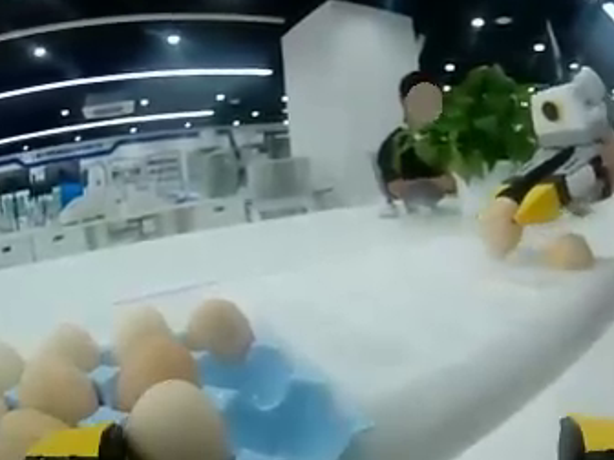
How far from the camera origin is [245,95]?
18.057 feet

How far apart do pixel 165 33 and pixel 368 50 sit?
231.5 cm

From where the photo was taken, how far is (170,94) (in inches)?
212.67

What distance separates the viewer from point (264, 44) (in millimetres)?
4497

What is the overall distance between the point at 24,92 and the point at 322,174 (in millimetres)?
4153

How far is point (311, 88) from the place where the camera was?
365.4cm

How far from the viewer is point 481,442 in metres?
0.14

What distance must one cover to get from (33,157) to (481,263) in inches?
258.60

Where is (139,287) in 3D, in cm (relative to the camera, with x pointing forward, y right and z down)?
(49.2, -23.0, 7.6)

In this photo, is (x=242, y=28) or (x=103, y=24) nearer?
(x=103, y=24)

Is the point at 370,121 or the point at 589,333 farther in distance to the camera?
the point at 370,121

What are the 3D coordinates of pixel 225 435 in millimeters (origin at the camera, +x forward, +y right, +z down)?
(119, -29, 71)

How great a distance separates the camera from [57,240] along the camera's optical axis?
2.18 metres

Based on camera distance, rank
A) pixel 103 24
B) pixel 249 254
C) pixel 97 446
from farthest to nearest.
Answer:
pixel 103 24 > pixel 249 254 > pixel 97 446

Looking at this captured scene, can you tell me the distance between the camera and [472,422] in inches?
5.96

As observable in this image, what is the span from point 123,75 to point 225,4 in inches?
73.29

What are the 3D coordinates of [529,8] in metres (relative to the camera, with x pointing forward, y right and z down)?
(3.265, 2.395, -2.515)

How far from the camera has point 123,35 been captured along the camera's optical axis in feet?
11.96

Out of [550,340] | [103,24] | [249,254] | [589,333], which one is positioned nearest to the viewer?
[550,340]

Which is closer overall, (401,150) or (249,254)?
(249,254)

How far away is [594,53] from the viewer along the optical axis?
3788 millimetres

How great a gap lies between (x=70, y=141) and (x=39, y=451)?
21.194 ft

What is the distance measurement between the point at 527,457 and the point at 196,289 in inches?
15.97
